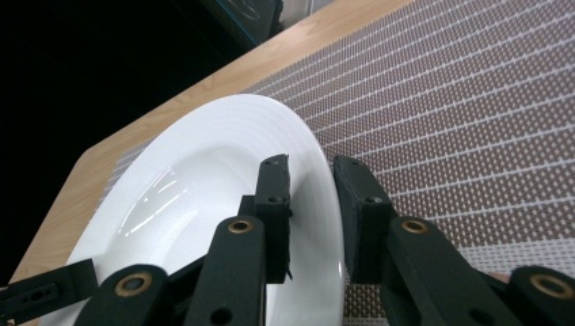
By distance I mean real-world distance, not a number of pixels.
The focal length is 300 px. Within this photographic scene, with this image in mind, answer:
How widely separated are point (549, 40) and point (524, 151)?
5.3 centimetres

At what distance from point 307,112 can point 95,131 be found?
1.257 meters

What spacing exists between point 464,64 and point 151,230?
20.9 cm

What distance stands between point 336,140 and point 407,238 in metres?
0.104

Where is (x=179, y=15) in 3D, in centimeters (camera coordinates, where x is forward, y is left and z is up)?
(113.4, 41.5, 56.8)

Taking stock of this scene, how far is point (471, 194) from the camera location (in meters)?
0.109

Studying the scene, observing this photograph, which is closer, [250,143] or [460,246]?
[460,246]

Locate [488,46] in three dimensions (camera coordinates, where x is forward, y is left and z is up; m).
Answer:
(0.135, -0.093, 0.053)

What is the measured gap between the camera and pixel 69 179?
0.458 m

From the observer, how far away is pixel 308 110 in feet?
0.627

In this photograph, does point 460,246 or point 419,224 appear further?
point 460,246

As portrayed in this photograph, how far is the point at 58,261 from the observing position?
32.1cm

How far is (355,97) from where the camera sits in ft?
0.561

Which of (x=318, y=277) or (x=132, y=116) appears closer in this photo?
(x=318, y=277)

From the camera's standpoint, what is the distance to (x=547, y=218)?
9.3 cm

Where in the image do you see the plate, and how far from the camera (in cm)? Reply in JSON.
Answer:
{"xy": [204, 177], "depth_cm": 18.9}

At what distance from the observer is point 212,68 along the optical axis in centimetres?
131.0

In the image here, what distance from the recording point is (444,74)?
0.142 metres
